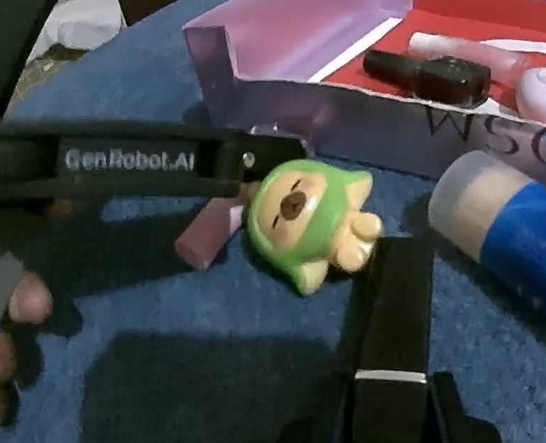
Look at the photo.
farther of the black rectangular bar @ (393, 309) and the point at (102, 81) - the point at (102, 81)
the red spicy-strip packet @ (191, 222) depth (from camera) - not in the image
box position in the image - (358, 119)
